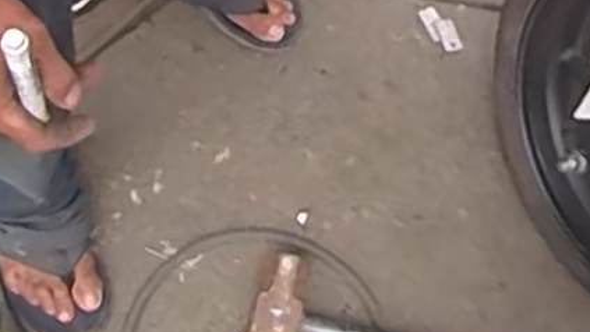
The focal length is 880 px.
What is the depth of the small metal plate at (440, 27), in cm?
117.1
